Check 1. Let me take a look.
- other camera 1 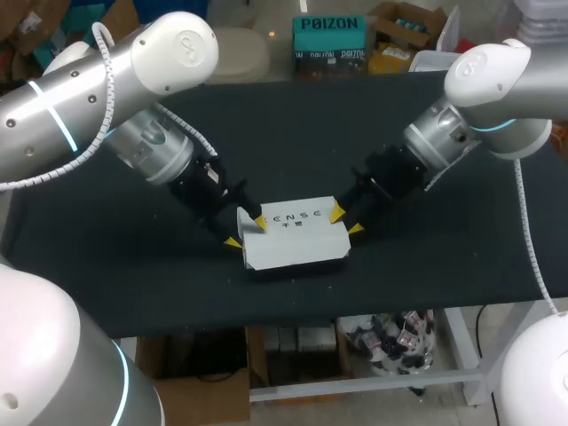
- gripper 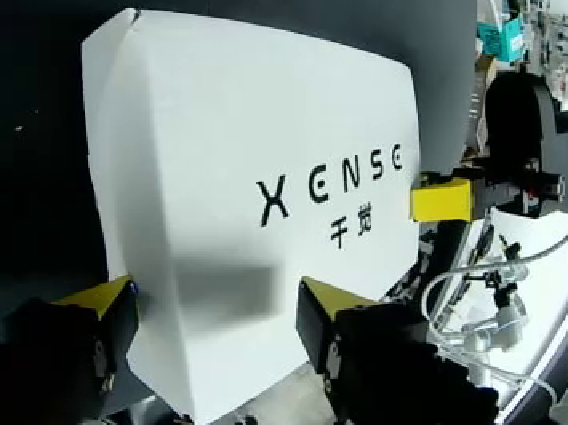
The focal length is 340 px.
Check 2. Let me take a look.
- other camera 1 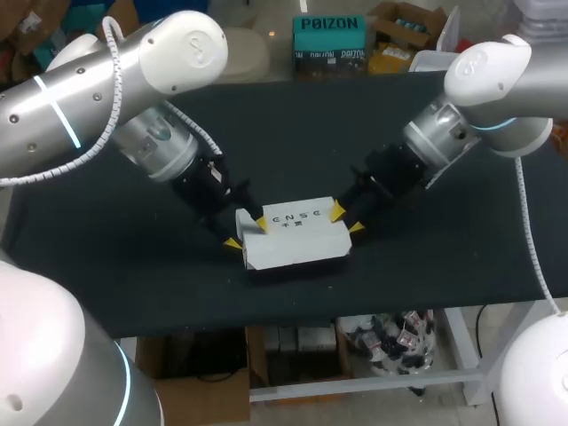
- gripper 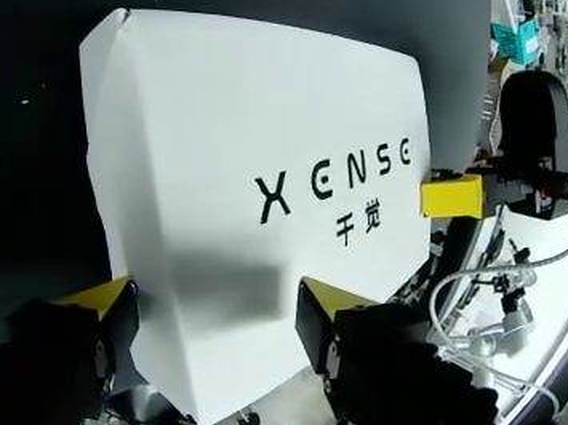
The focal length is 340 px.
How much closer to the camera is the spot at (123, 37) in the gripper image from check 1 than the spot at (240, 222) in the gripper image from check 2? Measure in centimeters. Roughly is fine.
4
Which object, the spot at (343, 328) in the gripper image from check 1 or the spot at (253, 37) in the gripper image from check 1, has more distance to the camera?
spot at (253, 37) in the gripper image from check 1
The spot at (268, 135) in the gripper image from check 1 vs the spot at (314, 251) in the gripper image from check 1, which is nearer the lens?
spot at (268, 135) in the gripper image from check 1
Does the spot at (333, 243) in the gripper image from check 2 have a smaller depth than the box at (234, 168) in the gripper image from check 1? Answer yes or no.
no
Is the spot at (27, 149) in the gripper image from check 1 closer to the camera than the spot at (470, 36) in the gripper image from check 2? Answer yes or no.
yes
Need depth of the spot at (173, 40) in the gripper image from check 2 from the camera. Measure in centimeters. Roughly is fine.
9
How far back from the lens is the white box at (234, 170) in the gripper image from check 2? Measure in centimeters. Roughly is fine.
12
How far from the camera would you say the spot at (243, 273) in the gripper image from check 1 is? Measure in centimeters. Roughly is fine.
12
